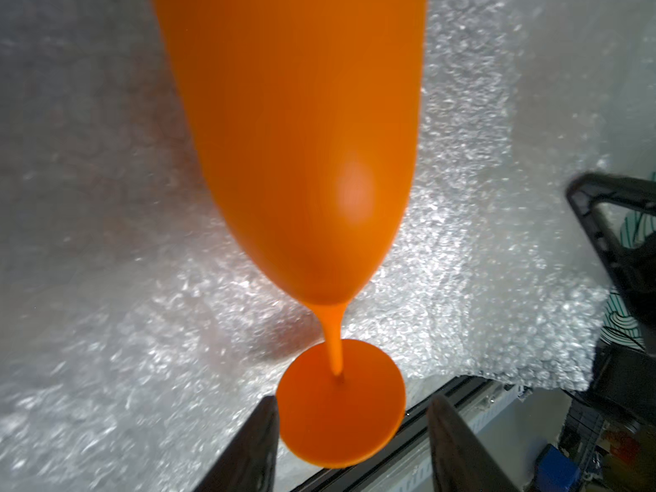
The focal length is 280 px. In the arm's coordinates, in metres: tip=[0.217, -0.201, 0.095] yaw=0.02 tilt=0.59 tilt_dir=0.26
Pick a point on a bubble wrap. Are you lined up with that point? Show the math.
Bubble wrap: at (128, 335)
Spot straight below the gripper: (272, 294)
Error right in the picture ≈ -0.067 m
Error up in the picture ≈ -0.001 m
Picture right, in the arm's axes = (cos(yaw), sin(yaw)) = (cos(0.02), sin(0.02)) = (1.000, 0.020)
Picture up, in the arm's axes = (-sin(yaw), cos(yaw)) = (-0.020, 1.000)
Move = error right × picture right + error up × picture up = -0.067 × (1.000, 0.020) + (-0.001) × (-0.020, 1.000) = (-0.067, -0.002) m
New position = tip + move = (0.217, -0.201) + (-0.067, -0.002) = (0.150, -0.203) m
Distance to move = √((-0.067)² + (-0.002)²) = 0.067 m
Lined up (within 0.02 m)? 0.067 ≥ 0.02, so no
